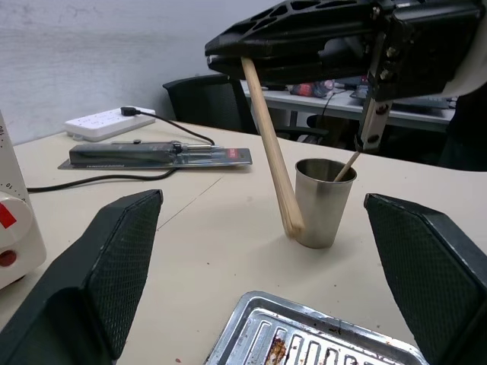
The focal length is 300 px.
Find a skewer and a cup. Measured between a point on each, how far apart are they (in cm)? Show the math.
Skewer: at (273, 148), depth ~ 11.9 cm
Cup: at (323, 202), depth ~ 30.8 cm
Difference across the image ~ 7.9 cm
Depth difference = 30.8 - 11.9 = 18.9 cm
Straight-line distance = sqrt(difference across the image**2 + depth difference**2) = sqrt(7.9**2 + 18.9**2) = 20.5 cm
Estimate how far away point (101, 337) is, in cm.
6.3
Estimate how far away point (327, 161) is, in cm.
34.0
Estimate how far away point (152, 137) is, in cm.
67.2
